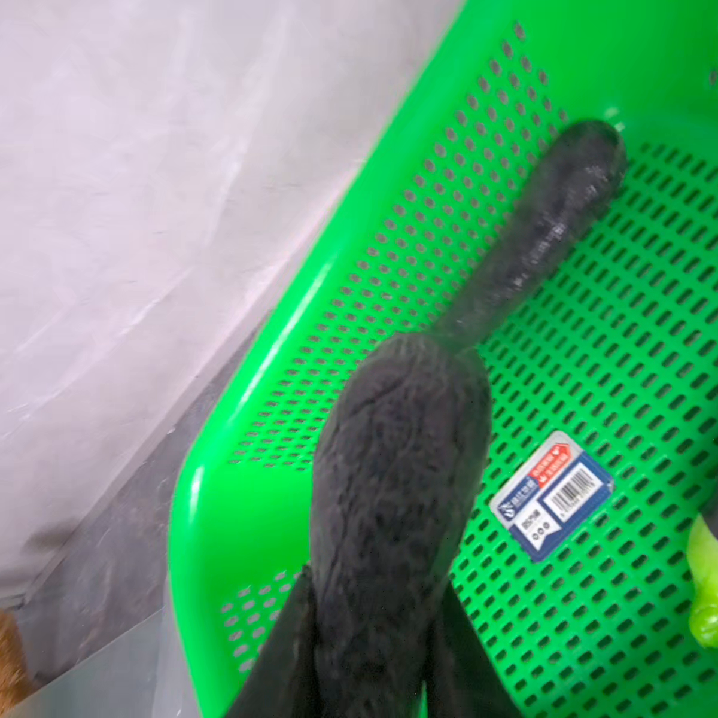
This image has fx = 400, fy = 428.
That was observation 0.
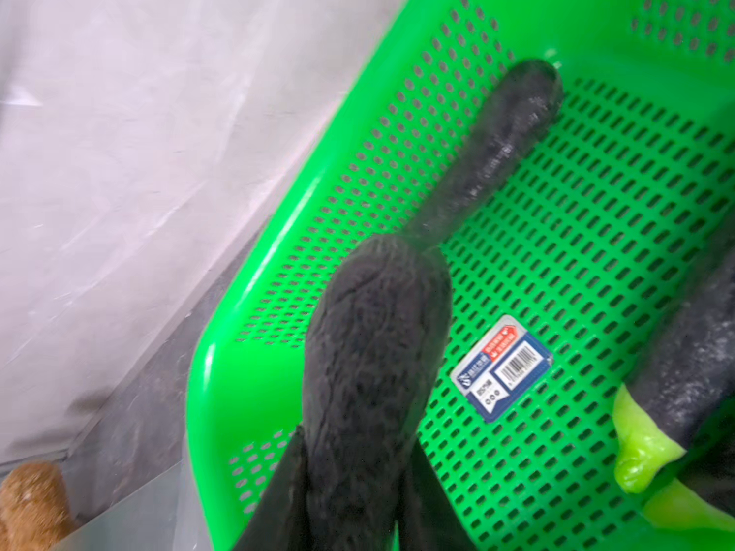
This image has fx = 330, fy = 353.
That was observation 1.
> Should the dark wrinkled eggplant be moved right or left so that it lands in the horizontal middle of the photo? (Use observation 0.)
left
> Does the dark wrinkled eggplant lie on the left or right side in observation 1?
right
